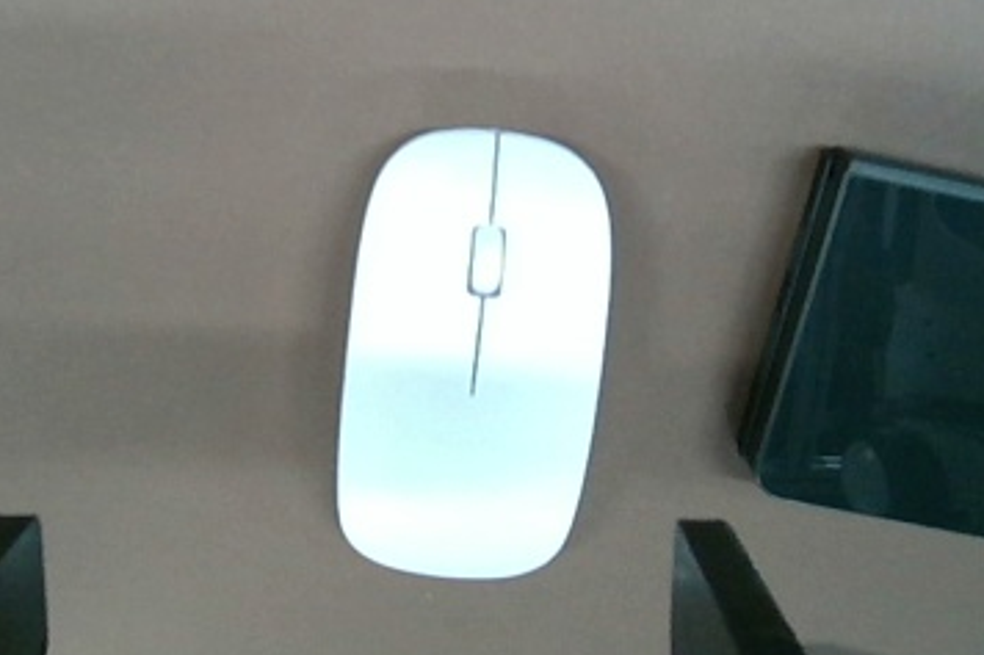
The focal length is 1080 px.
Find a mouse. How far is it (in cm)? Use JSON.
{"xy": [476, 346], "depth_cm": 23.6}
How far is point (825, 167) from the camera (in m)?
0.24
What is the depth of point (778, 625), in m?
0.12
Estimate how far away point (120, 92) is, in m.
0.25
